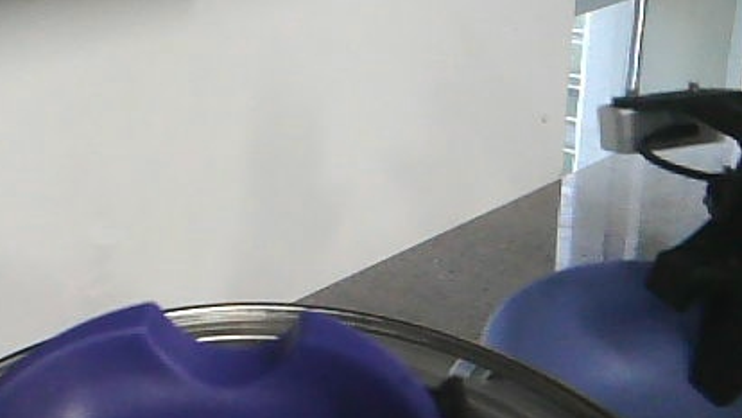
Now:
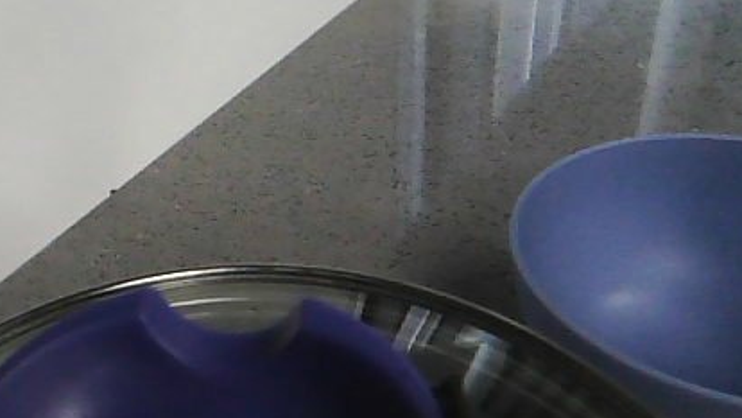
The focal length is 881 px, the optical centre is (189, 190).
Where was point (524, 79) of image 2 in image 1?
hidden
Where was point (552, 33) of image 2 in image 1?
hidden
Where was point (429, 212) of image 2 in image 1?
hidden
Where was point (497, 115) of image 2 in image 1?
hidden
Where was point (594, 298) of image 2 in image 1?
out of view
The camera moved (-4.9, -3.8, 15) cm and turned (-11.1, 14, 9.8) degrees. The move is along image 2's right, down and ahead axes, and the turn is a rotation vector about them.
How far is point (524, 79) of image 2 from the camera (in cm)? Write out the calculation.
Match in image 1: hidden, so can't triangulate
Depth by eye ≈ 55.5 cm
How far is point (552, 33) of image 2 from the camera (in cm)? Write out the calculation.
Match in image 1: hidden, so can't triangulate
Depth by eye ≈ 59.8 cm
